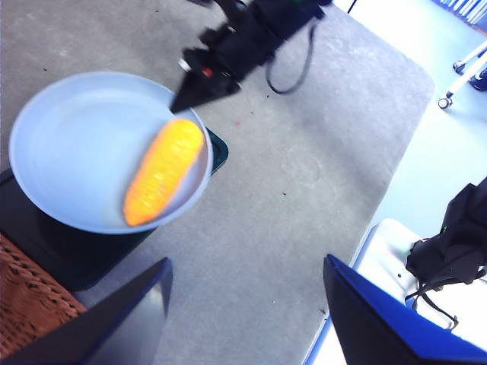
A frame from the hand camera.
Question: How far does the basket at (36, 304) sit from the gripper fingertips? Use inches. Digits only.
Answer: 10.7

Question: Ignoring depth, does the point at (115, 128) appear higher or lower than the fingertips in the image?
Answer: higher

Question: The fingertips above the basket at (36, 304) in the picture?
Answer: yes

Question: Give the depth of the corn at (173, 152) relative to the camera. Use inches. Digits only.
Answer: 16.2

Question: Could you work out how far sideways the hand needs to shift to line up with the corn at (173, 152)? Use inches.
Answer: left: 3.6

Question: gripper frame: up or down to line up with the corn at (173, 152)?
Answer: down

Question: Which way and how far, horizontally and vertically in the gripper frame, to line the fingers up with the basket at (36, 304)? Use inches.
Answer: left: 7.4 / down: 5.3

